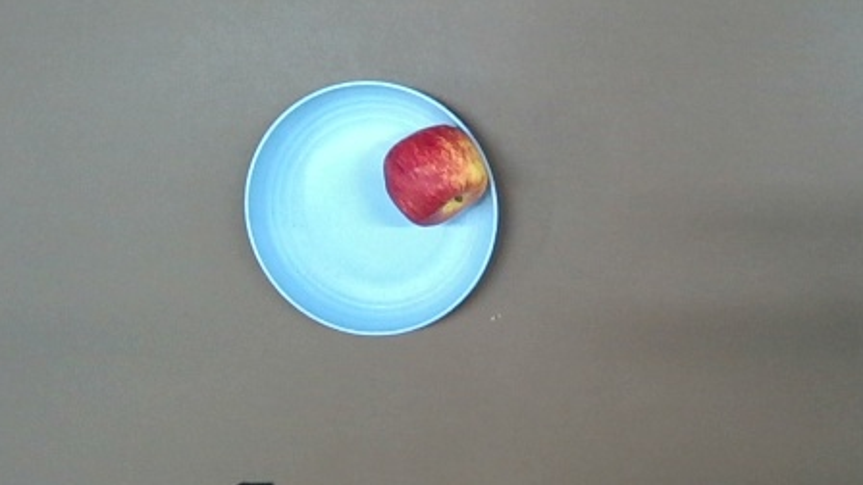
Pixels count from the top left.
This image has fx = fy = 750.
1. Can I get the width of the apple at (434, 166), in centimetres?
Something like 7.2 cm.
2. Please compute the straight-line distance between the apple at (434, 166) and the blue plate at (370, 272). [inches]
Looks like 5.0 in.
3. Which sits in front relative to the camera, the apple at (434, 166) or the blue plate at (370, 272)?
It looks like the apple is nearer.
